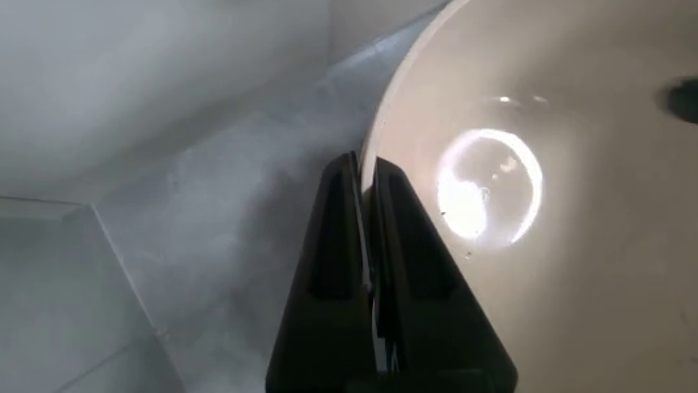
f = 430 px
So how far is the point at <565, 336> from the point at <476, 275>? Use centimeters.
Answer: 4.1 centimeters
So how far is the point at <105, 32> from the point at <538, 114>? Use centimeters.
Answer: 28.8 centimeters
So how far is the point at <248, 18> from the point at <252, 313>? Use centimeters.
Answer: 44.7 centimeters
Identify the one closer to the camera: the point at <105, 32> or the point at <538, 114>.
Answer: the point at <538, 114>
How far off is the point at <565, 336> from whoever took this picture? Use centimeters.
Answer: 17.4 centimeters
Could you estimate how far the point at <248, 18> is from the camera? Use centimeters.
Answer: 38.2 centimeters
What's the depth of the point at <616, 81> in this frame? Use centimeters.
Answer: 16.5 centimeters
which is deeper the point at <252, 313> or the point at <476, 275>
Answer: the point at <252, 313>
